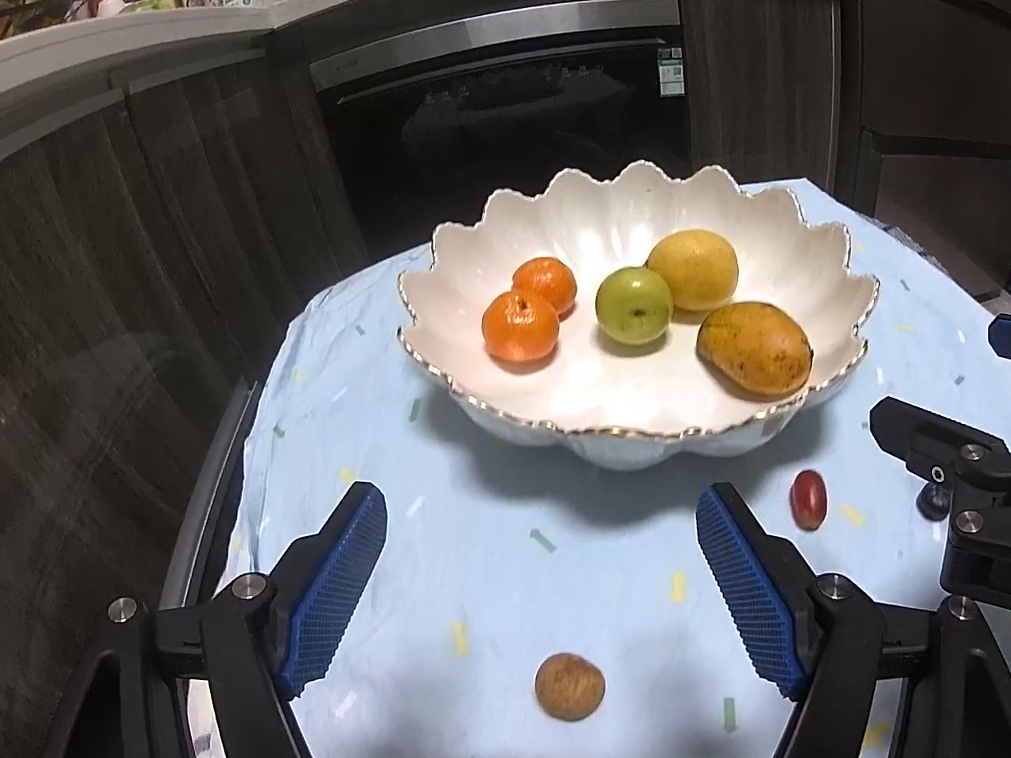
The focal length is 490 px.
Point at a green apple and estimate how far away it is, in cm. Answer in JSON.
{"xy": [632, 301], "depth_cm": 28.2}
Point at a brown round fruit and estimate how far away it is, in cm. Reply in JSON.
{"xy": [570, 686], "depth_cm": 14.6}
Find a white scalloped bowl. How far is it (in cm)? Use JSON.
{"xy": [624, 413], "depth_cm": 26.3}
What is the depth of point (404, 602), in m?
0.20
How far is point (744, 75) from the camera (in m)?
0.69
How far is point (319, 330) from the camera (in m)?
0.38
